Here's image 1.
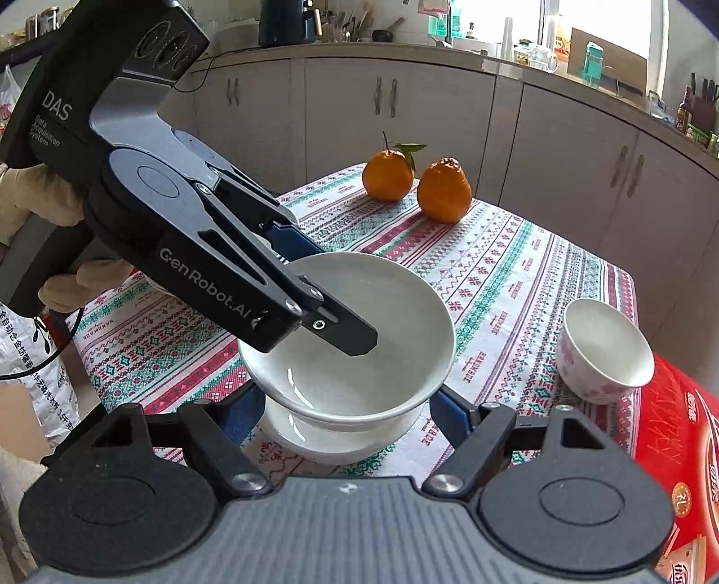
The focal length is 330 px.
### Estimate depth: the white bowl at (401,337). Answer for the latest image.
Approximately 0.176m.

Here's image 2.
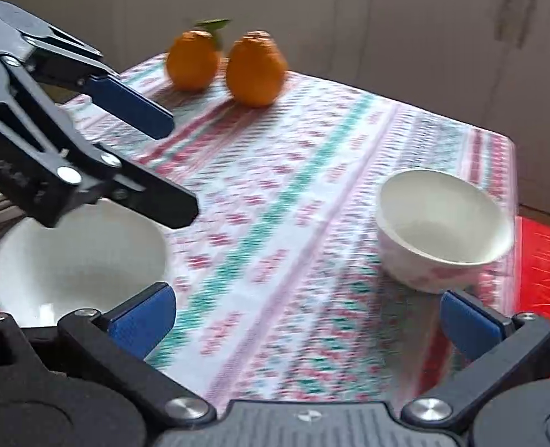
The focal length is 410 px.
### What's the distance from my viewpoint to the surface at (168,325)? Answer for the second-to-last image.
Estimated at 0.297m.

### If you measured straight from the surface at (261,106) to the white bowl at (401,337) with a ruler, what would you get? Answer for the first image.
Close to 1.528m.

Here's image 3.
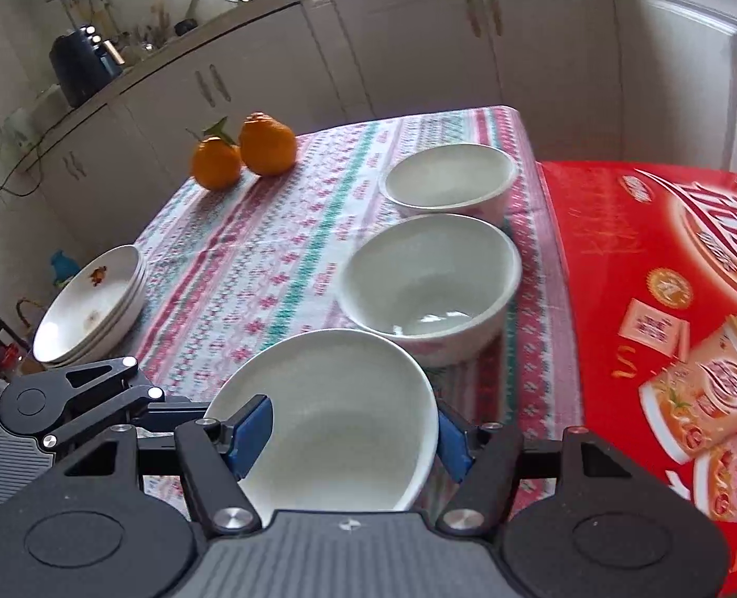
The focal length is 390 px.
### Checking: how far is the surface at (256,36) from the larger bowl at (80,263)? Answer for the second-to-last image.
Estimated: 0.331m.

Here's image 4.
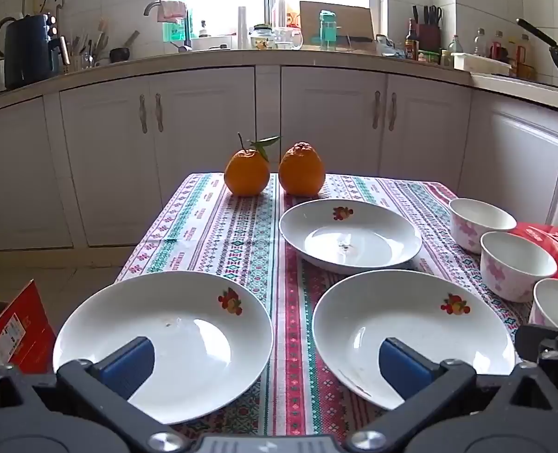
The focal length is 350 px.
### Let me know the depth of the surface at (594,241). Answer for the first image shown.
Roughly 0.854m from the viewpoint.

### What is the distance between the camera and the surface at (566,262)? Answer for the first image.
The depth is 0.415m.

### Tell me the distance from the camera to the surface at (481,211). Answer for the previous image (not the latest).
0.267m from the camera.

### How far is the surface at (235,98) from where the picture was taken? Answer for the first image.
It's about 1.341m away.

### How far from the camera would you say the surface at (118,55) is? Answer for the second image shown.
About 1.370m.

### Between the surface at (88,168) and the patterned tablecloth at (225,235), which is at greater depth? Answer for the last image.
The farther one is the surface at (88,168).

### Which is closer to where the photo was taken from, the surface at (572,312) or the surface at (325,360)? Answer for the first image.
The surface at (325,360), I think.

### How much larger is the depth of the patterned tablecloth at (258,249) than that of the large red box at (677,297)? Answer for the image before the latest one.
0.168m, approximately.

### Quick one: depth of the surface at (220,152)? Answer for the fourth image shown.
1.220m, roughly.

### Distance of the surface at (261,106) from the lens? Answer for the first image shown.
Maybe 1.301m.

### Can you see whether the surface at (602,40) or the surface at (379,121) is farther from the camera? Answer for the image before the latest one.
The surface at (602,40) is the more distant one.

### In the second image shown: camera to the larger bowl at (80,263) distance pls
Depth: 0.272m.

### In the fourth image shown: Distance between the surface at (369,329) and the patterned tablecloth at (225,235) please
Around 0.243m, point to point.

